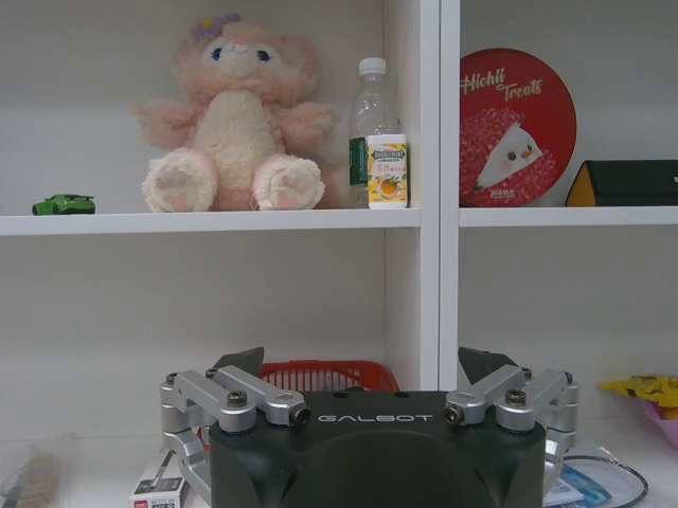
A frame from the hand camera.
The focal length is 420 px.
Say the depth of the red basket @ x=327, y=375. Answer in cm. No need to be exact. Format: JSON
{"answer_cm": 65}
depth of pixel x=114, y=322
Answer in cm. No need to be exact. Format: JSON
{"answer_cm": 64}
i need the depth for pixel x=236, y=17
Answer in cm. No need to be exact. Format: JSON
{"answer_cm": 55}
